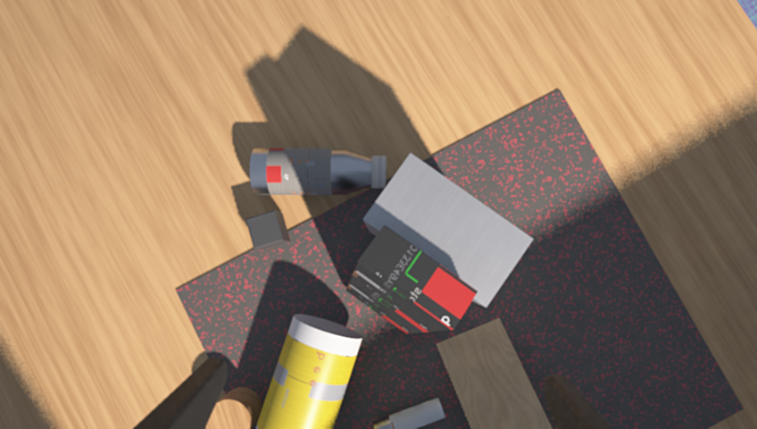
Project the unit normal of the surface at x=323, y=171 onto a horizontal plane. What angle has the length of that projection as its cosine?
81°
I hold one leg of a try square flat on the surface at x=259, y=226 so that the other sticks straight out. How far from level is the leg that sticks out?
90°
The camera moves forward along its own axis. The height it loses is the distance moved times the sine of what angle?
85°
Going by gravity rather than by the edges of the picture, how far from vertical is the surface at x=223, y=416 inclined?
90°
